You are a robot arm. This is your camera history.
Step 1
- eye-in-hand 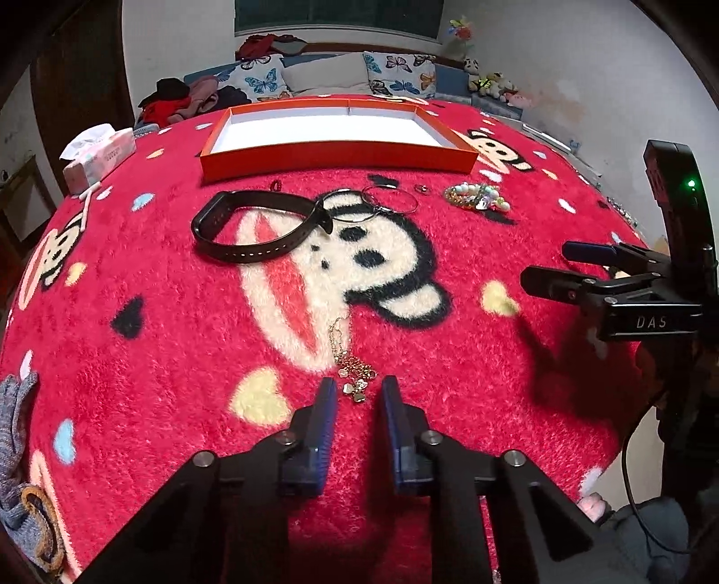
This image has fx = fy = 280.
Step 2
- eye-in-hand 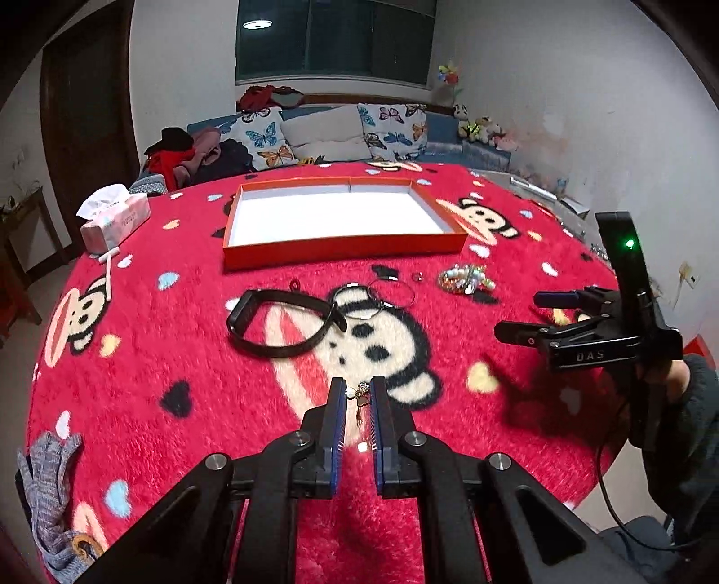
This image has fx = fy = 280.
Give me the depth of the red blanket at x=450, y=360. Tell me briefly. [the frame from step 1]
Approximately 14.5 centimetres.
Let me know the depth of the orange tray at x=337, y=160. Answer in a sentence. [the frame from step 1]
The camera is 24.5 centimetres from the orange tray at x=337, y=160.
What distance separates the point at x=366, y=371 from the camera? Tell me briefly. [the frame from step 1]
About 13.8 centimetres from the camera.
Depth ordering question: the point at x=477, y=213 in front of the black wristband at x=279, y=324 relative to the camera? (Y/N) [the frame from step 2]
N
